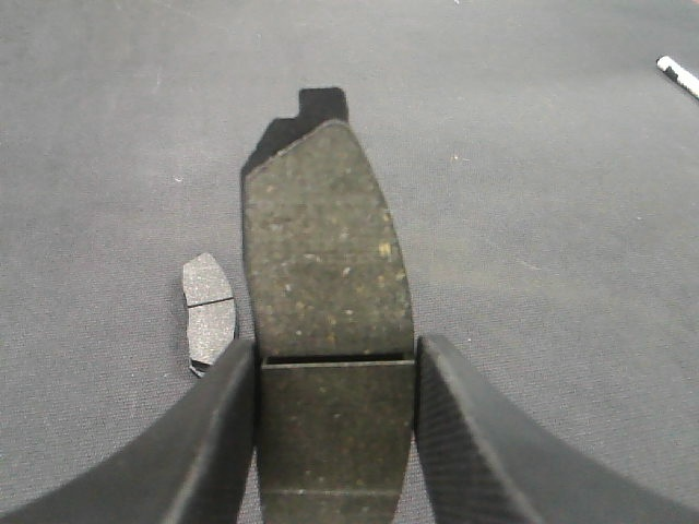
**Under 200 millimetres from the camera, the surface at <436, 207>? Answer yes or no.**
No

**Who is nearer to the camera, the surface at <149, 421> or the surface at <151, 158>? Tell me briefly.**
It's the surface at <149, 421>.

**Let me check the distance from the surface at <556, 228> to the surface at <151, 158>. Answer in millimetres. Tell me briefly.**
382 millimetres

**Tell me the distance from the camera to the surface at <691, 348>. Answer in millimetres. Tell me briefly.**
Looks like 414 millimetres.

**How far is the surface at <556, 228> from me, looking through this camera in millimetres? Tell me briefly.**
496 millimetres or so.

**Is the surface at <104, 222> less than 200 millimetres out from the lens? Answer yes or no.**
No

**What's the range from the camera to the surface at <427, 353> in millimetres? Tell me briefly.**
Roughly 109 millimetres from the viewpoint.

**Say how far the surface at <427, 353> is from the surface at <436, 207>. Answer in millimetres. Tell me briefly.**
Straight line: 403 millimetres.

